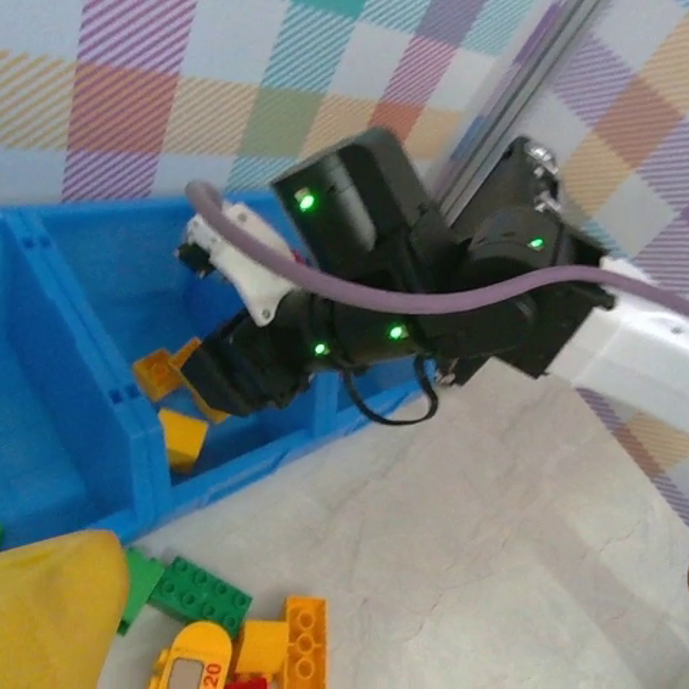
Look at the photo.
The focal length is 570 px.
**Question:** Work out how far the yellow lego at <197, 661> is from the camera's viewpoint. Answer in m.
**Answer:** ~0.354 m.

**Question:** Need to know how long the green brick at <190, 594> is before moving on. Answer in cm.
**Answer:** ~6.3 cm.

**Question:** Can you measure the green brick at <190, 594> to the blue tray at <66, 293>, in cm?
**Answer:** ~22.2 cm.

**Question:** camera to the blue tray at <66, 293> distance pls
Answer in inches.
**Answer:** ~14.9 in.

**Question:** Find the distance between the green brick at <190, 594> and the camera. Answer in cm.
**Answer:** ~38.6 cm.

